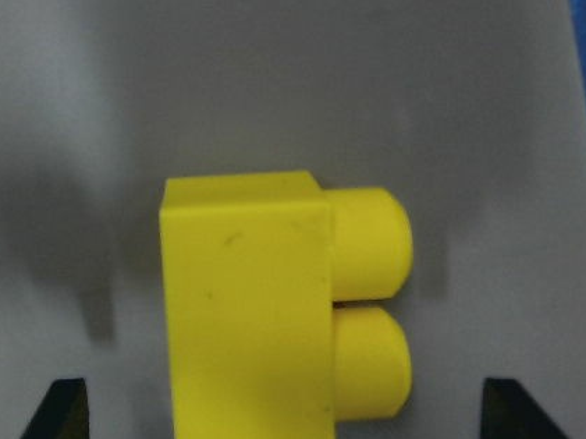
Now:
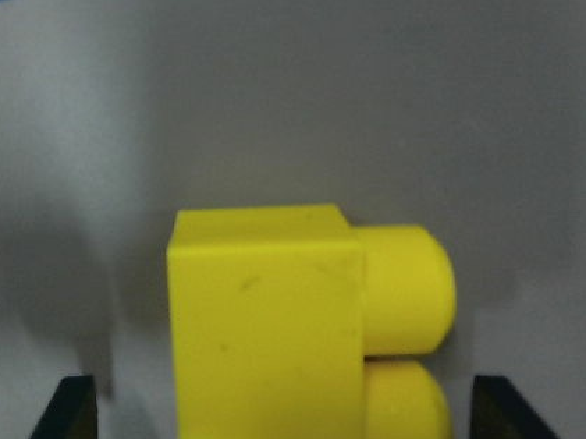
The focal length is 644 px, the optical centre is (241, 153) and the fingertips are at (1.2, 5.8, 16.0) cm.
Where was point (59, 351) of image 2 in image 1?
[62, 305]
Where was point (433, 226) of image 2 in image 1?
[394, 187]
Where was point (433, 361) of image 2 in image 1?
[393, 304]
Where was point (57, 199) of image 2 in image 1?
[57, 168]
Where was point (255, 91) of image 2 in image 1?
[235, 68]
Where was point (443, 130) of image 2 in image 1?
[402, 102]
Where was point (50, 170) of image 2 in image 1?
[50, 143]
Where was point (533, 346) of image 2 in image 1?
[481, 290]
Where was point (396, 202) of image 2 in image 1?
[361, 167]
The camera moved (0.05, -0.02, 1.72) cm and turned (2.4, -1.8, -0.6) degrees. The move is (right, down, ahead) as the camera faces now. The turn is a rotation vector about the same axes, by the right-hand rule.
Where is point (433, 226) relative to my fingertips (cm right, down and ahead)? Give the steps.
Same point in image 1: (394, 187)
Lens distortion: small, but there's too little parallax to triangulate reliably
Estimated depth ~ 15.3 cm
Right of the camera = (x - centre x) * depth / focal length = (433 - 241) * 15.3 / 644 = 4.6 cm
Down from the camera = (y - centre y) * depth / focal length = (226 - 153) * 15.3 / 644 = 1.7 cm
From the fingertips = (right, down, depth) - fingertips = (4.6, 1.7, 15.3) - (1.2, 5.8, 16.0) = (3.4, -4.1, -0.7) cm
Between the fingers? no
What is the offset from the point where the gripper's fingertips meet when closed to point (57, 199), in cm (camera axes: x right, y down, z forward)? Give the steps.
Same point in image 1: (57, 168)
Lens distortion: small
Without the rotation = (57, 168) rotated by (-2.4, 1.8, 0.6) degrees = (78, 193)
Parallax in x = 78 - 57 = 21 px
Pixels from centre = 78 - 241 = -163 px
Depth = (focal length * move right - pixels from centre * move ahead) / parallax = (644 * 0.05 - (-163) * 1.72) / 21 = (32.2 - (-280.36)) / 21 = 312.56 / 21 = 14.9 cm
Right of the camera = (x - centre x) * depth / focal length = (57 - 241) * 14.9 / 644 = -4.3 cm
Down from the camera = (y - centre y) * depth / focal length = (199 - 153) * 14.9 / 644 = 1.1 cm
From the fingertips = (right, down, depth) - fingertips = (-4.3, 1.1, 14.9) - (1.2, 5.8, 16.0) = (-5.5, -4.7, -1.1) cm
Between the fingers? no
